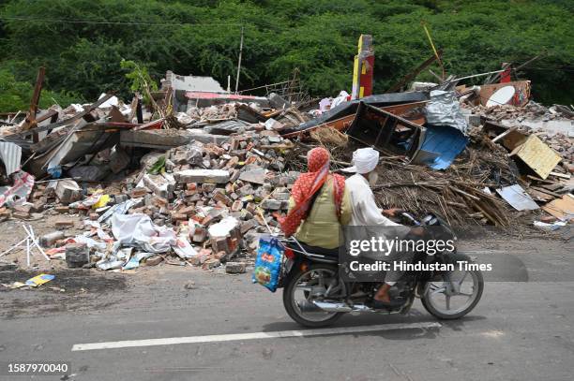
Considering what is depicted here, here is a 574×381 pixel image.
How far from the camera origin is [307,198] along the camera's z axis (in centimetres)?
491

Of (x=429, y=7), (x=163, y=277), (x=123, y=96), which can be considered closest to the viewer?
(x=163, y=277)

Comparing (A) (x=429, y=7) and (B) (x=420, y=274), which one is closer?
(B) (x=420, y=274)

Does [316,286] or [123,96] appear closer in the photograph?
[316,286]

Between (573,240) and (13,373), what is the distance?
8.85m

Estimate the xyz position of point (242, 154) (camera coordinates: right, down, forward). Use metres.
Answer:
(-0.86, -0.69, 10.57)

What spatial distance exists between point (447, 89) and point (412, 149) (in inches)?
150

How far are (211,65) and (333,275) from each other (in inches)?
972

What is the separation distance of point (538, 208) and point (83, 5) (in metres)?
25.1

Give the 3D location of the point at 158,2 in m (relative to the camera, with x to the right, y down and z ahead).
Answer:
(-7.50, -10.97, 31.88)

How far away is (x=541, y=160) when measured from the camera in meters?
12.0

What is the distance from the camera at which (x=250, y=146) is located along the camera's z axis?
35.0 feet

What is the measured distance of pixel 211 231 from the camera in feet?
25.9

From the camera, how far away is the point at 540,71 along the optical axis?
3145cm

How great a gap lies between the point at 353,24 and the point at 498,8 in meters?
14.0

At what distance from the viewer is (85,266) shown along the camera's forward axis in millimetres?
7234

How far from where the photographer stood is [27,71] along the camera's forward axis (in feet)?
89.2

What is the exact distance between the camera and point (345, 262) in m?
4.97

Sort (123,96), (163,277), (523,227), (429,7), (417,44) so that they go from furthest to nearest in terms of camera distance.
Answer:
(429,7)
(417,44)
(123,96)
(523,227)
(163,277)

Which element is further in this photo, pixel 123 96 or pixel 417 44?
pixel 417 44

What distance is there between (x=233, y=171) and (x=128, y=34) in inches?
843

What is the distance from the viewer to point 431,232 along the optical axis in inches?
198

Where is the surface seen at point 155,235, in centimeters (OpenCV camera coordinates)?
(-194, 66, 805)
